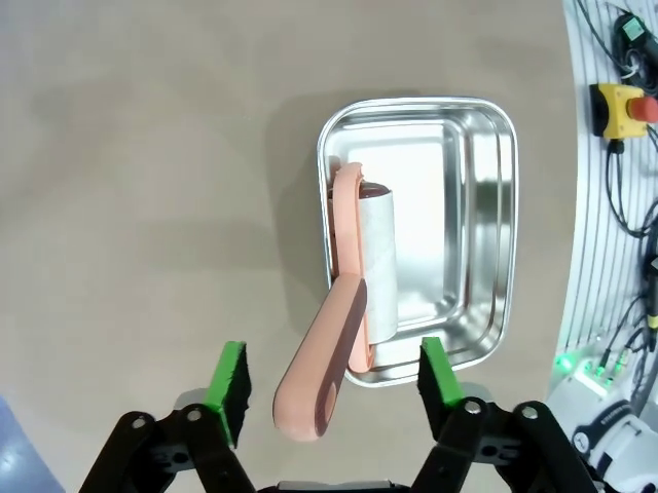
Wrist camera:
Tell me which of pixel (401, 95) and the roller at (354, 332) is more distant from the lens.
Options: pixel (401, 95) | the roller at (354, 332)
pixel (401, 95)
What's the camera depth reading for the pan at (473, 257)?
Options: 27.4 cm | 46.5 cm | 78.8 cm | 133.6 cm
27.4 cm
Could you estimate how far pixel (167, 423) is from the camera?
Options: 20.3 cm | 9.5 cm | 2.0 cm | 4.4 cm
9.5 cm
